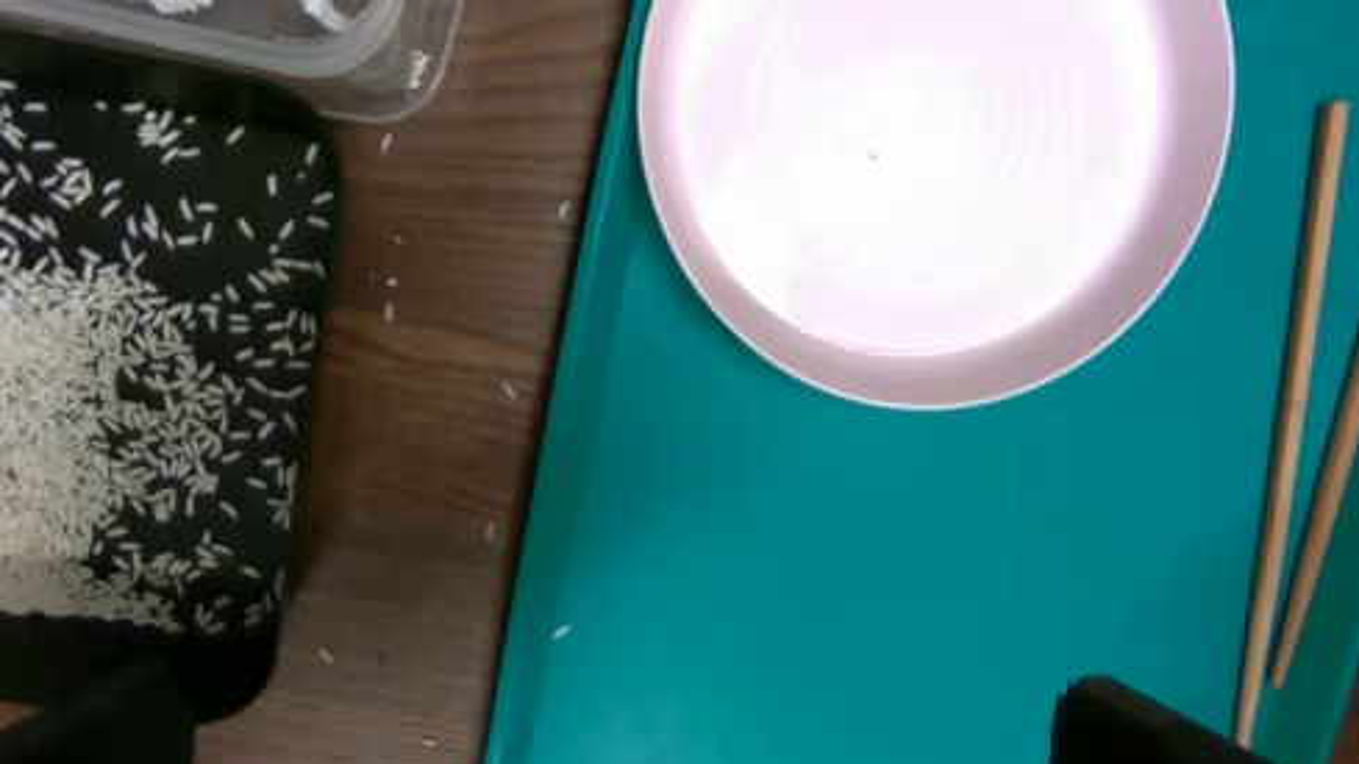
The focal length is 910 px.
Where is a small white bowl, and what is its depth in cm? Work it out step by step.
Pixel: (940, 54)
Endpoints: (643, 148), (1226, 148)
Size in pixels = 1226 - 643 = 583 px
Real size ~ 18.5 cm
Distance from the camera = focal length * real size / size in pixels = 910 * 18.5 / 583 = 28.9 cm
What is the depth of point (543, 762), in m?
0.317
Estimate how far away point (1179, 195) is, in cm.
28.9
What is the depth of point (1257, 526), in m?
0.325
